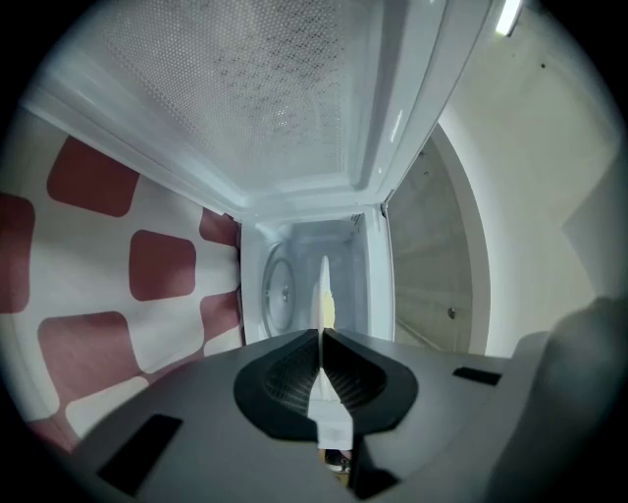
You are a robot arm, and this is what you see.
Prompt: Tell me whether the spot at pixel [412, 245] is closer to the camera than the spot at pixel [229, 328].
[A] No [B] Yes
Response: [A] No

Prompt: which one is more distant the spot at pixel [271, 131] or the spot at pixel [192, 267]
[A] the spot at pixel [192, 267] [B] the spot at pixel [271, 131]
Response: [A] the spot at pixel [192, 267]

Prompt: Need the farther of the spot at pixel [255, 122] and the spot at pixel [259, 276] from the camera.
[A] the spot at pixel [255, 122] [B] the spot at pixel [259, 276]
Response: [B] the spot at pixel [259, 276]

Prompt: how far is it the spot at pixel [192, 267] to the spot at pixel [412, 245]
[A] 498.3 cm [B] 863.8 cm
Response: [A] 498.3 cm

Prompt: Estimate the camera's range to the spot at pixel [196, 223].
[A] 23.4 cm [B] 33.3 cm [C] 16.5 cm
Response: [C] 16.5 cm

Prompt: The spot at pixel [259, 276] is how far from the spot at pixel [271, 131]?
[A] 20.1 cm [B] 75.2 cm [C] 10.4 cm [D] 38.8 cm
Response: [A] 20.1 cm

